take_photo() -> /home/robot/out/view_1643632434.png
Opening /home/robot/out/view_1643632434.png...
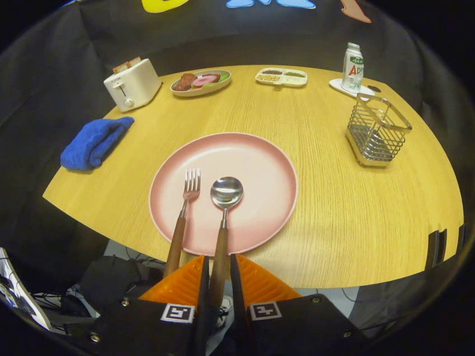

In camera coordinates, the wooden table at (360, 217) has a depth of 20.2 cm.
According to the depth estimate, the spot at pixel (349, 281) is 15.1 cm from the camera.
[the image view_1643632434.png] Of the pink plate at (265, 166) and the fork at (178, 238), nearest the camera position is the fork.
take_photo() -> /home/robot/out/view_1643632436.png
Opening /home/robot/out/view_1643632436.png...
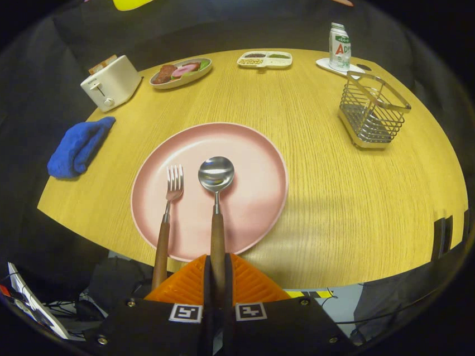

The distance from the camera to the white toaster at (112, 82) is 36.5 cm.
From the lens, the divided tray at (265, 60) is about 42.4 cm away.
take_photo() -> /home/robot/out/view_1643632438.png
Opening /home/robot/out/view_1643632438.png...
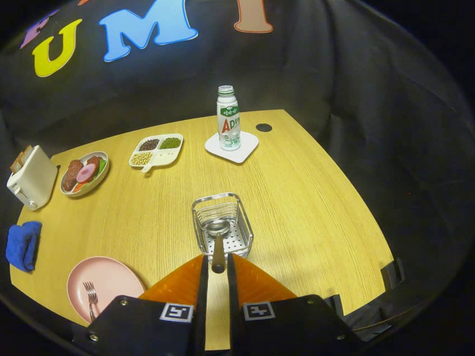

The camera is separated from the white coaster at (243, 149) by 48.0 cm.
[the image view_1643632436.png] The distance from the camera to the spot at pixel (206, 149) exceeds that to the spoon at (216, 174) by 5.0 cm.
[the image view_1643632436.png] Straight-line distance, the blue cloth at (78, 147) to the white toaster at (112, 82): 24.8 cm.
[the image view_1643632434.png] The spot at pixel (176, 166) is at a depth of 27.7 cm.
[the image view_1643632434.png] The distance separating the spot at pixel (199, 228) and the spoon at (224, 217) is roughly 3.9 cm.
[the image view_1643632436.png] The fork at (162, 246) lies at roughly 15.8 cm from the camera.
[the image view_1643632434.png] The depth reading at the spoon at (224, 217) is 21.2 cm.
